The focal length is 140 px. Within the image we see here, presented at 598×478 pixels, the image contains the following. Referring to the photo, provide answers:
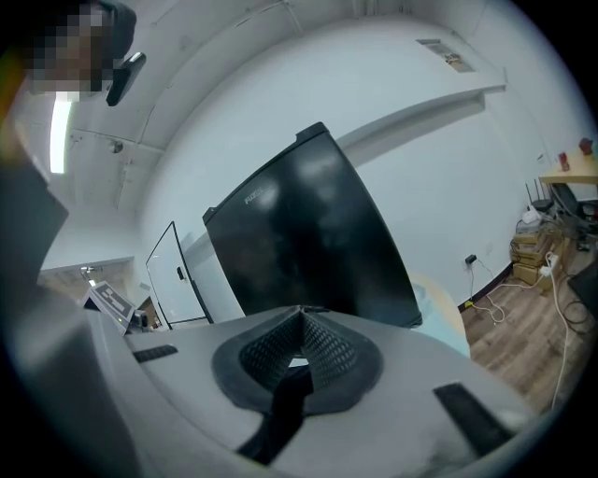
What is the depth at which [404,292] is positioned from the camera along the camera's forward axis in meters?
0.216

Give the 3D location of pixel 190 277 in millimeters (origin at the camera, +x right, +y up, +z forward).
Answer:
(-914, -340, 973)

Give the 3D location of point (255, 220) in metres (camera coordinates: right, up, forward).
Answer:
(-0.096, 0.035, 0.296)

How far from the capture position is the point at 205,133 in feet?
3.400

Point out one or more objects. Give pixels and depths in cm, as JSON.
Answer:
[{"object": "black box", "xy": [308, 243], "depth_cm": 26.3}]

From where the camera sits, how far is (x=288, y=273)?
28.2 cm

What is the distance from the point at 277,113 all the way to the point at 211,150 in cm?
66.7

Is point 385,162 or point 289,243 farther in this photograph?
point 385,162

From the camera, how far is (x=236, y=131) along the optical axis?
91.1cm

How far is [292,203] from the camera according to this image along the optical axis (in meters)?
0.265

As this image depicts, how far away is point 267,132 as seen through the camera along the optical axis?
2.726 ft

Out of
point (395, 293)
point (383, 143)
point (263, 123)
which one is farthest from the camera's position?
point (263, 123)

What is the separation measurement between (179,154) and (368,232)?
6.642ft

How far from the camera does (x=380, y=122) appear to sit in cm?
64.2

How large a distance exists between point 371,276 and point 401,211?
29.43 inches

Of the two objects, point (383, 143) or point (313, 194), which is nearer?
point (313, 194)

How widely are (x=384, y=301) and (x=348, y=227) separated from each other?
15.7cm

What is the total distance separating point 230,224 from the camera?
0.323 metres
